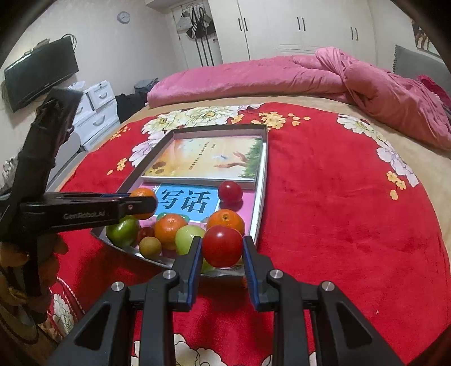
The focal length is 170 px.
In order to be centred horizontally, the green apple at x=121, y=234 would have to be shifted to the right.
the green apple is the destination; in depth from the camera, the small red tomato at x=221, y=241 goes farther
Since the small red tomato at x=221, y=241 won't move, the green apple must go to the right in the image to meet it.
